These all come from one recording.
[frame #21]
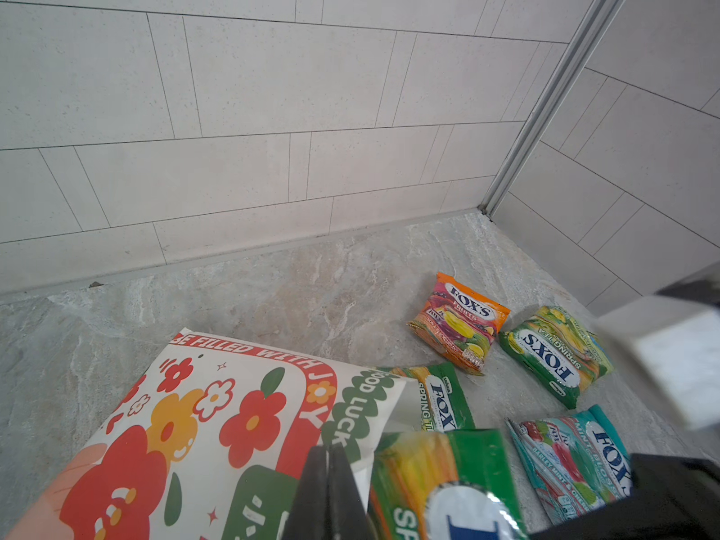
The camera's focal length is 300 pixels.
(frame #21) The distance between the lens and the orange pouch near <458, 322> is 0.534 m.
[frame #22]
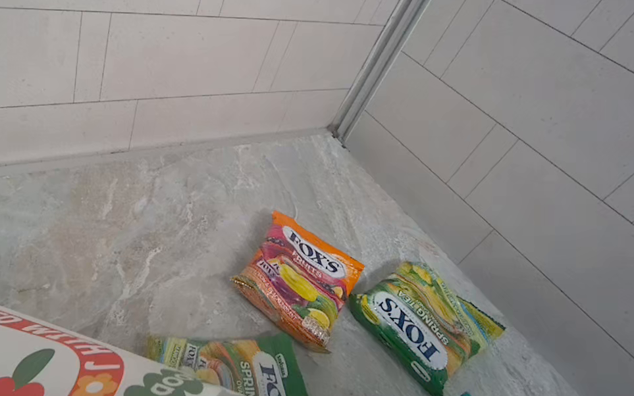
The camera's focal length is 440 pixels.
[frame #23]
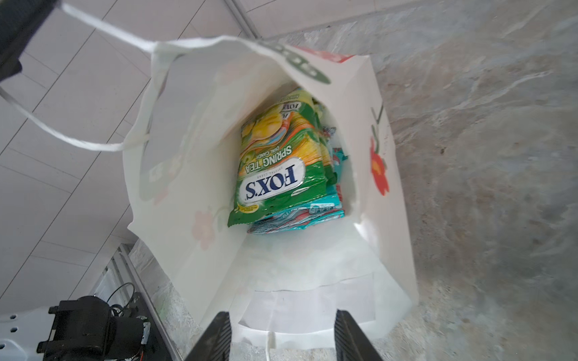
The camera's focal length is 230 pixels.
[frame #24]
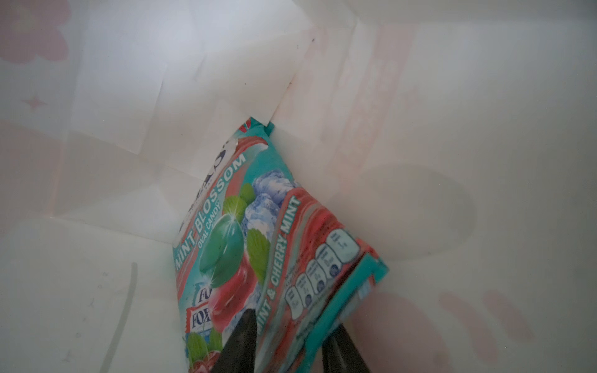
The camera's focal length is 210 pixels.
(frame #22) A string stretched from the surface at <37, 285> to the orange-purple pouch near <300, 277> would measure 0.315 m.
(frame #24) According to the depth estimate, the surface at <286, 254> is 0.109 m from the camera.
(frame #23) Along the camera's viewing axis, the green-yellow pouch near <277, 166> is 0.272 m out.
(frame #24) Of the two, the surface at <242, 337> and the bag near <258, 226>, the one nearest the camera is the surface at <242, 337>.
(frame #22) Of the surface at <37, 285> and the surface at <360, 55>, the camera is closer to the surface at <37, 285>.
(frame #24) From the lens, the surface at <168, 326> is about 0.155 m away.
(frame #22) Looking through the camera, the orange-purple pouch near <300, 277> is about 0.577 m away.
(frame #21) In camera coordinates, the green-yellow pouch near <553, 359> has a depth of 0.517 m.
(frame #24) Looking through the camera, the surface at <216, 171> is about 0.170 m away.
